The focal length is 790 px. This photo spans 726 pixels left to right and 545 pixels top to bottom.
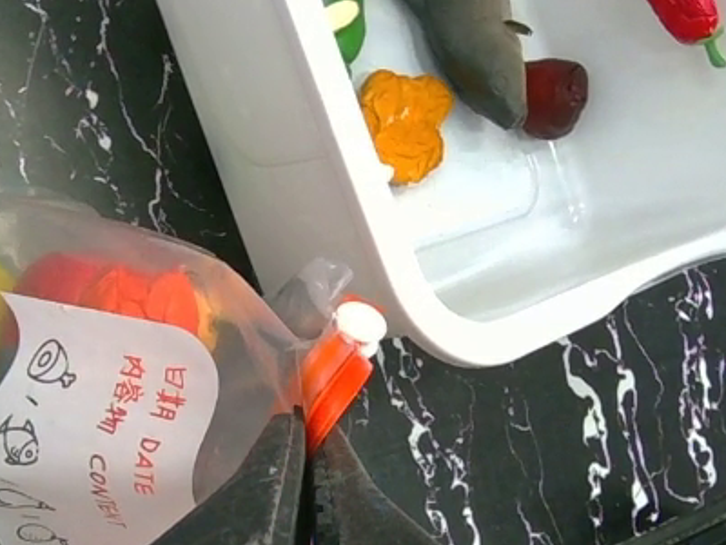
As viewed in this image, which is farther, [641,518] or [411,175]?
[641,518]

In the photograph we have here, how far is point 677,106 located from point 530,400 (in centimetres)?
19.8

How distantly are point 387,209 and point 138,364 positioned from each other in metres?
0.131

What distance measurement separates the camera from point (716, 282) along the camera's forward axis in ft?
2.042

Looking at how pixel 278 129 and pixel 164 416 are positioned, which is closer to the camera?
pixel 164 416

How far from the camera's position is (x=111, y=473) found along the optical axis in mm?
157

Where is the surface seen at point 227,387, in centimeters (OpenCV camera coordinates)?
(-2.7, 2.3, 15.4)

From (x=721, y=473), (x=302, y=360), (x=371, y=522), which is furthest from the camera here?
(x=721, y=473)

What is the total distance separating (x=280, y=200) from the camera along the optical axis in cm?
33.7

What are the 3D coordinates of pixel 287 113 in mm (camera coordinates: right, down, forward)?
(-29, -60, 302)

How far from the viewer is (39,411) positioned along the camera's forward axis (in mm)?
163

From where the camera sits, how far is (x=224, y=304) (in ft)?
0.542

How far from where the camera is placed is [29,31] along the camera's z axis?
36.5 cm

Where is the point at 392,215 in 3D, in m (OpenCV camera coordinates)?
(0.010, -0.019, 0.274)

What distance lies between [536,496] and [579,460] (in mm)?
45

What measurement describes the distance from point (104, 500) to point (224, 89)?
22.8 centimetres

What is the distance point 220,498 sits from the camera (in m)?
0.099

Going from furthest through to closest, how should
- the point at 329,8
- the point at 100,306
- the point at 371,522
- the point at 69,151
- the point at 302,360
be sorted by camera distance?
the point at 329,8 → the point at 69,151 → the point at 100,306 → the point at 302,360 → the point at 371,522

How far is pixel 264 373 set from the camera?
0.151 metres

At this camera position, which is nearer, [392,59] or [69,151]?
[69,151]

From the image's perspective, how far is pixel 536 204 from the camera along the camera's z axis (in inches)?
20.51

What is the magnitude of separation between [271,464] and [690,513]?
52.0cm

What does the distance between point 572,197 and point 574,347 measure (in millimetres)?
100
